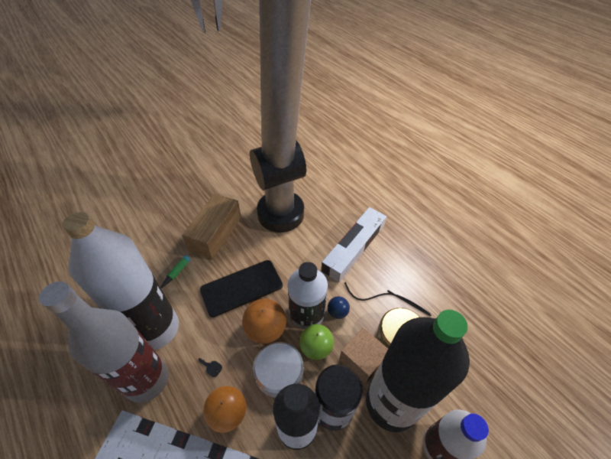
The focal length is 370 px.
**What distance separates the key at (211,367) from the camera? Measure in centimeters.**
64.0 cm, roughly.

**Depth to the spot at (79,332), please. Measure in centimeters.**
43.6 cm, roughly.

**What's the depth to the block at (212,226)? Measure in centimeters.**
It's roughly 76.7 cm from the lens.

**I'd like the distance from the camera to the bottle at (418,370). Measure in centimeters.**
The depth is 40.0 cm.

